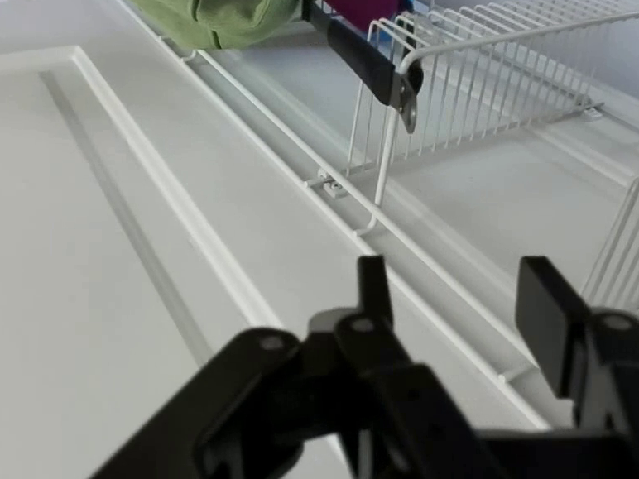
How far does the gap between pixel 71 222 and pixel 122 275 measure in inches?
2.54

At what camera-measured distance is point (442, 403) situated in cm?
9.3

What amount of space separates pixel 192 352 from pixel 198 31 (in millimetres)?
320

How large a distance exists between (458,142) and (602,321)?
385 mm

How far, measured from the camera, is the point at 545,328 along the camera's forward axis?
14.7 cm

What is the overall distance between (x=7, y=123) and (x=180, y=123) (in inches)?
5.34

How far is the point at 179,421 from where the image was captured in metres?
0.097

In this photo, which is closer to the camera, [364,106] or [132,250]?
[132,250]

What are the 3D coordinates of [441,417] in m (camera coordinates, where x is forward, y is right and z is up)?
(0.090, 0.018, -0.026)

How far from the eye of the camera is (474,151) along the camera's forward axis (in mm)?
486

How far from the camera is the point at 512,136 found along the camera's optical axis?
50.6 centimetres

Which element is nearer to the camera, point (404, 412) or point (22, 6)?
point (404, 412)

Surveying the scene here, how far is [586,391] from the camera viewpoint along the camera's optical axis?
0.123 metres

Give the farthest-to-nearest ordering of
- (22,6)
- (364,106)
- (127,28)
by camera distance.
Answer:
(22,6) > (127,28) > (364,106)

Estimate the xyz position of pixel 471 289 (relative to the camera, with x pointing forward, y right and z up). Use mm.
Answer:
(359, 91, -30)

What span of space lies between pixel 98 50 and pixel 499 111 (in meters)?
0.391

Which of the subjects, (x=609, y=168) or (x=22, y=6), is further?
(x=22, y=6)

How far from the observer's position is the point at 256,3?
514 millimetres

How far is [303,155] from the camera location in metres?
0.459

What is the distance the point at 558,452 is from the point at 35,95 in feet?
1.791

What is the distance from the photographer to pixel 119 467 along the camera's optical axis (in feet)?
0.289

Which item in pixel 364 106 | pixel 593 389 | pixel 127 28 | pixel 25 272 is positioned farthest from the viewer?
pixel 127 28

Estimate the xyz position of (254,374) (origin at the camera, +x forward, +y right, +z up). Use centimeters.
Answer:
(10.9, -1.1, -2.4)
